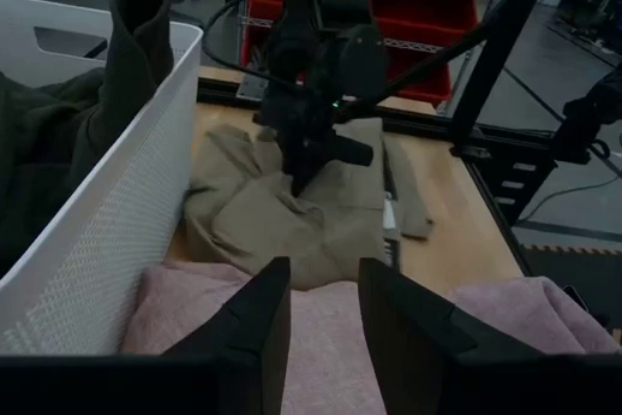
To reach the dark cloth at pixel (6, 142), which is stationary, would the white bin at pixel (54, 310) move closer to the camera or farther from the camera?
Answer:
farther
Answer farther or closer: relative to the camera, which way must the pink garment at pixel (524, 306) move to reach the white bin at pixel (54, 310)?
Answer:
closer
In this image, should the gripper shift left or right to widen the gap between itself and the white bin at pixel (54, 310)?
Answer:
right
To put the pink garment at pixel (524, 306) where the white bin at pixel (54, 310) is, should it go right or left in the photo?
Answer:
left
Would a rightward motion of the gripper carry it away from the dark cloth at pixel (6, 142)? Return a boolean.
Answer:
true
